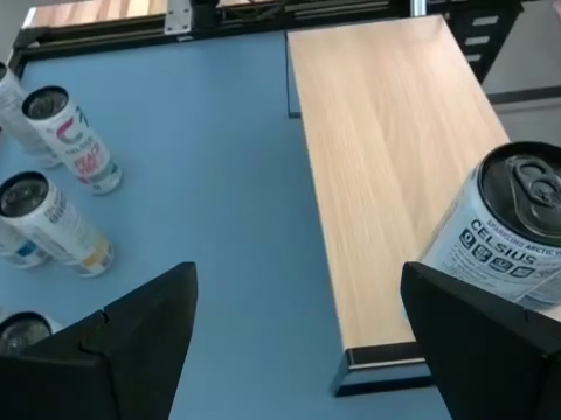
Prompt: Does the TCP fall short of the placed can at pixel [519, 222] after 10 cm along its heading? Reply YES or NO.
Response: NO

Prompt: Sideways adjustment for the placed can at pixel [519, 222]? Answer in a sentence.
Response: My estimate is 10.0 cm right.

